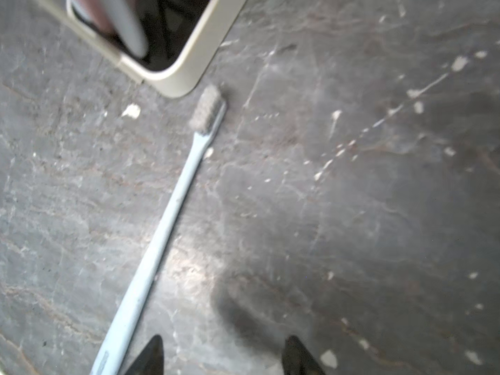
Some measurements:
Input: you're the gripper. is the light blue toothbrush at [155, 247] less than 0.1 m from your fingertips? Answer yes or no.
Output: yes
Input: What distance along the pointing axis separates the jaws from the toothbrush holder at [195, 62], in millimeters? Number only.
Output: 72
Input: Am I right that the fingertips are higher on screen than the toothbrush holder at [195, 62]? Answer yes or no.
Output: no
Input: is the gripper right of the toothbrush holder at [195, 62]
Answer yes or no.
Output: yes
